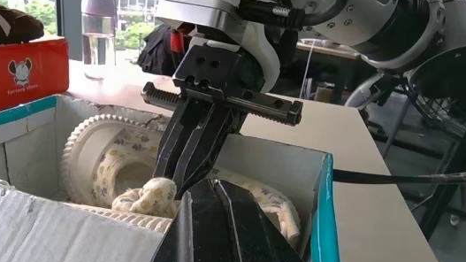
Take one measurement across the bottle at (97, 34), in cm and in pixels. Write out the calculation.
Actual span ≈ 6.2 cm
Edges: (82, 34), (115, 34)
Span in pixels = 115 − 82 = 33 px
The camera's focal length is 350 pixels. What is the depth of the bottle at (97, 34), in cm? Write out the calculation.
Distance = focal length × actual span ÷ span in pixels = 350 × 6.2 ÷ 33 = 65.8 cm
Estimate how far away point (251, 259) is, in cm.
6.2
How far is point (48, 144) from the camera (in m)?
0.277
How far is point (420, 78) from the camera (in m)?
0.291
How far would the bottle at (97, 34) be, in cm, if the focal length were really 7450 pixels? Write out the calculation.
Distance = focal length × actual span ÷ span in pixels = 7450 × 6.2 ÷ 33 = 1399.7 cm
